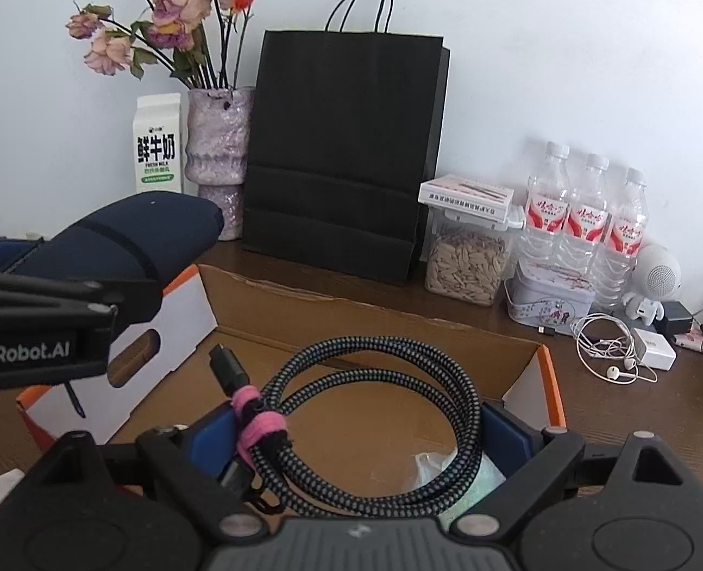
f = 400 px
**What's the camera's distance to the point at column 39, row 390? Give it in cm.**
Somewhere near 19.9 centimeters.

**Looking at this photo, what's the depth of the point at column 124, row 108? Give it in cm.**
It's roughly 70.5 centimeters from the lens.

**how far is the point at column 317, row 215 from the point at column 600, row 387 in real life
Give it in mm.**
approx 417 millimeters

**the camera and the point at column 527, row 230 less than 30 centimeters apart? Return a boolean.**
False

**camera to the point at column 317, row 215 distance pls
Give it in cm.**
That's 54.6 centimeters.

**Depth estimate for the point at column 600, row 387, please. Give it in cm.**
37.3 centimeters, roughly.

